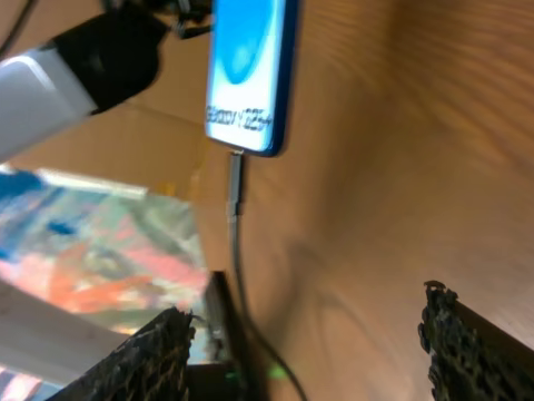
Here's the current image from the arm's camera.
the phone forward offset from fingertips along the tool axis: 8.4 centimeters
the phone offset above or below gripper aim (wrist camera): 7.5 centimeters up
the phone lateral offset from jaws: 1.4 centimeters to the left
